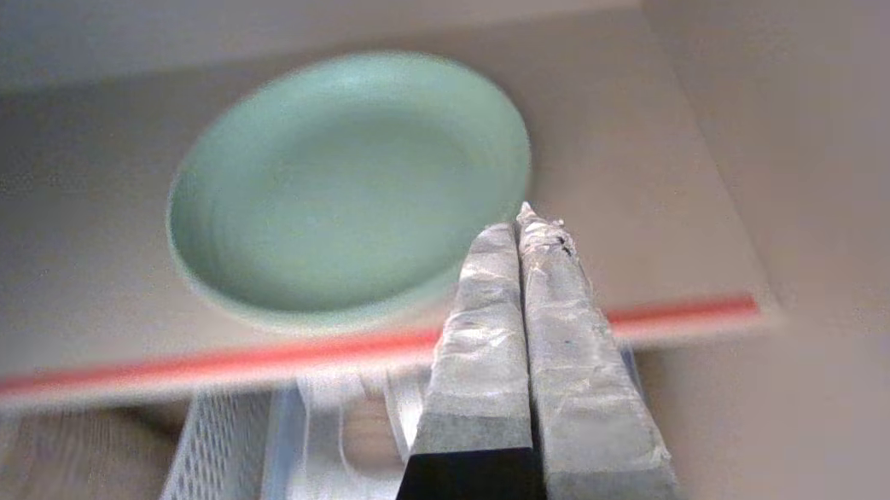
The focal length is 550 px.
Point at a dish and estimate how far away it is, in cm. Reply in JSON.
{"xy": [351, 185], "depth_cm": 33.8}
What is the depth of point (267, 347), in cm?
27.9
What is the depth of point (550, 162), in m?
0.329
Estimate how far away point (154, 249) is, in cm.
32.7
